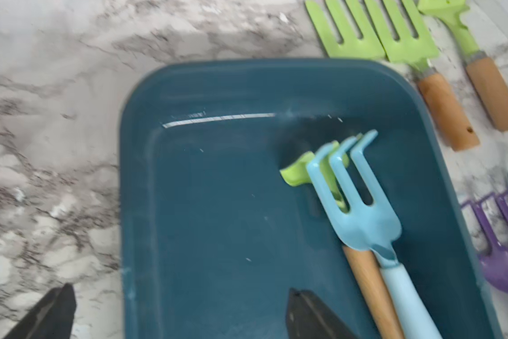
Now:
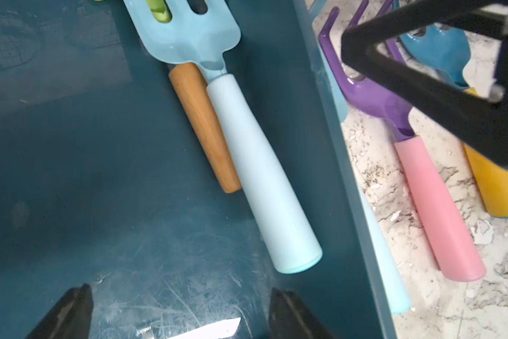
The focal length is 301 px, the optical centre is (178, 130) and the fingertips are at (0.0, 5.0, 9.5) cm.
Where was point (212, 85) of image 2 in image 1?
[387, 271]
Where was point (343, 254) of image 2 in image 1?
out of view
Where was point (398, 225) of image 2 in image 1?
out of view
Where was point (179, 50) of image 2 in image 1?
[359, 237]
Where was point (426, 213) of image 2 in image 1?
out of view
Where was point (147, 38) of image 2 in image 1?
[336, 225]
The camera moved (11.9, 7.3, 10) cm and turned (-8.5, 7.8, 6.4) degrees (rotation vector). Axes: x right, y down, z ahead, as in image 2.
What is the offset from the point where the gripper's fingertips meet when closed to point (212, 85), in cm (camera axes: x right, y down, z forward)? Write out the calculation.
Same point in image 1: (387, 271)
Lens distortion: small
With the camera's turn undone = (387, 271) rotated by (8.5, -7.8, -6.4) degrees = (333, 193)
Disparity in x = 333 - 212 = 121 px
Pixels from centre = 333 - 178 = 155 px
Depth = (focal length · move right - pixels from centre · move ahead) / disparity = (301 · 11.9 - 155 · 10) / 121 = (3581.9 - 1550) / 121 = 2031.9 / 121 = 16.8 cm
Right of the camera = (x - centre x) · depth / focal length = (212 - 178) · 16.8 / 301 = 1.9 cm
Down from the camera = (y - centre y) · depth / focal length = (85 - 130) · 16.8 / 301 = -2.5 cm
From the fingertips = (right, down, depth) - fingertips = (1.9, -2.5, 16.8) - (0.0, 5.0, 9.5) = (1.9, -7.5, 7.3) cm
Would the fingertips close on that exact spot? no
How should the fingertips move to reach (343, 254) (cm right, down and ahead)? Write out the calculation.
Same point in image 1: out of view, so can't triangulate
Estimated depth ≈ 14.6 cm
Right of the camera ≈ 8.0 cm
Down from the camera ≈ 5.6 cm
From the fingertips = (right, down, depth) - fingertips = (8.0, 5.6, 14.6) - (0.0, 5.0, 9.5) = (8.0, 0.6, 5.1) cm
Would the fingertips close on that exact spot? no
